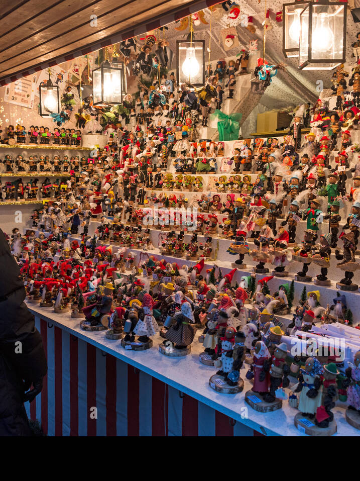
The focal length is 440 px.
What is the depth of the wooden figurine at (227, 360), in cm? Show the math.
Edges: (242, 332), (223, 393)
Physical span ≈ 31.8 cm
Span in the image = √((242 − 223)² + (393 − 332)²) = 64 px
Distance from the camera = focal length × physical span ÷ span in the image = 440 × 31.8 ÷ 64 = 218.6 cm
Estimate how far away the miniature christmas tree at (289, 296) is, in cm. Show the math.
Edges: (286, 284), (290, 308)
Physical span ≈ 19.2 cm
Span in the image = √((290 − 286)² + (308 − 284)²) = 24 px
Distance from the camera = focal length × physical span ÷ span in the image = 440 × 19.2 ÷ 24 = 352.0 cm
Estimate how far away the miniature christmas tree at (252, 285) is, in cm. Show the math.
Edges: (255, 274), (251, 293)
Physical span ≈ 16.1 cm
Span in the image = √((255 − 251)² + (293 − 274)²) = 19 px
Distance from the camera = focal length × physical span ÷ span in the image = 440 × 16.1 ÷ 19 = 372.8 cm
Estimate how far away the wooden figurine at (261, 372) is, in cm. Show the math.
Edges: (256, 341), (273, 411)
Physical span ≈ 32.7 cm
Span in the image = √((273 − 256)² + (411 − 341)²) = 72 px
Distance from the camera = focal length × physical span ÷ span in the image = 440 × 32.7 ÷ 72 = 199.8 cm
